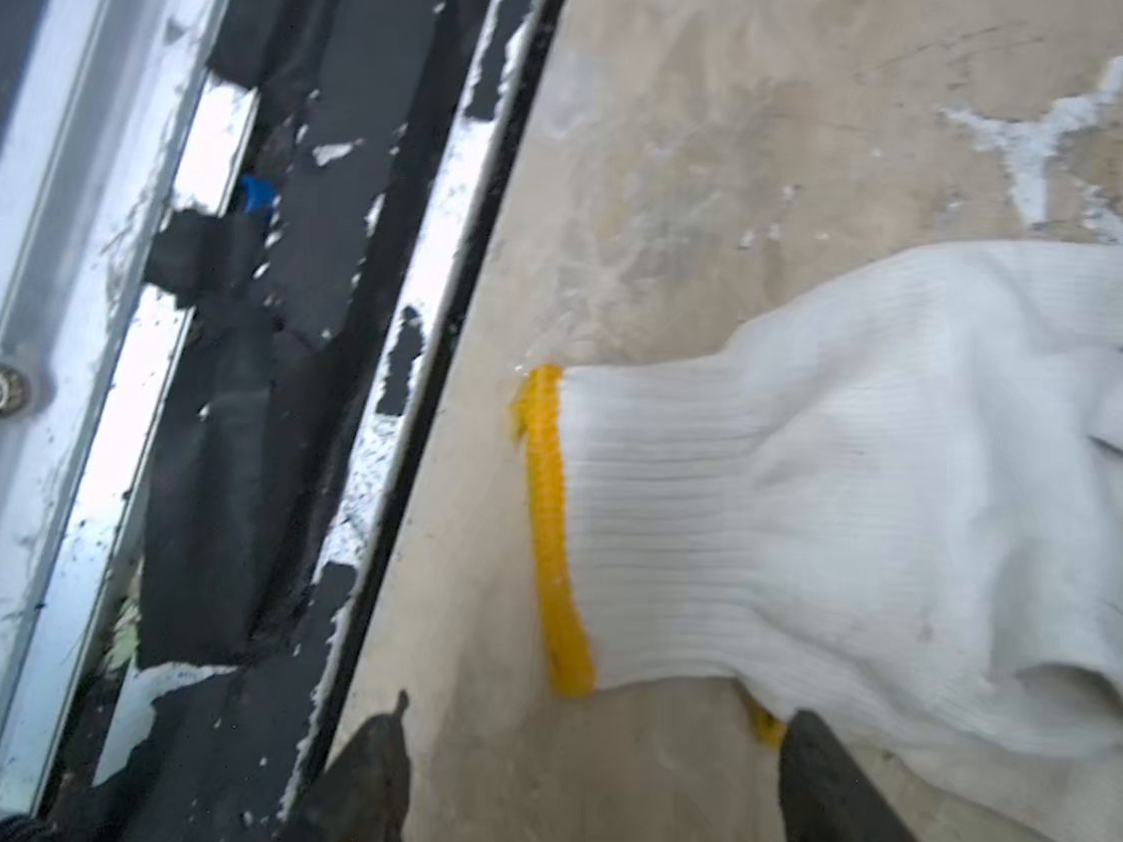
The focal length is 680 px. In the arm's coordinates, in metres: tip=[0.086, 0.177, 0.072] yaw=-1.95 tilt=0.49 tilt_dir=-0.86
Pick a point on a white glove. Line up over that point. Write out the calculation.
White glove: at (850, 512)
Going straight down, the gripper lands at: (532, 606)
Error right in the picture: about 0.072 m
Error up in the picture: about 0.018 m
Picture right, in the arm's axes = (cos(yaw), sin(yaw)) = (cos(-1.95), sin(-1.95)) = (-0.370, -0.929)
Picture up, in the arm's axes = (-sin(yaw), cos(yaw)) = (0.929, -0.370)
Move = error right * picture right + error up * picture up = 0.072 * (-0.370, -0.929) + 0.018 * (0.929, -0.370) = (-0.010, -0.074) m
Goal = tip + move = (0.086, 0.177) + (-0.010, -0.074) = (0.076, 0.103) m
Length of the move = sqrt((-0.010)^2 + (-0.074)^2) = 0.075 m
Lined up already (within 0.02 m)? 0.075 >= 0.02, so no
